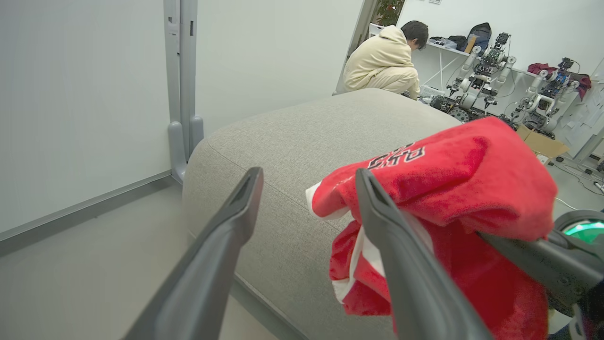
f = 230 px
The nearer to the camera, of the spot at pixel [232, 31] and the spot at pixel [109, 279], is the spot at pixel [109, 279].
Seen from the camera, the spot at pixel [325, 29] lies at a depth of 1.026 meters.
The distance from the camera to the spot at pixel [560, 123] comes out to 2.194 meters.
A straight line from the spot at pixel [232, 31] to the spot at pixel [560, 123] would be 3.195 meters long.
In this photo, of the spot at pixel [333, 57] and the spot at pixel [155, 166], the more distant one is the spot at pixel [333, 57].
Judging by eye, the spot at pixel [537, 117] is 2.268 meters from the camera.
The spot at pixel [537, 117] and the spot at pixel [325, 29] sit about 2.620 meters from each other.
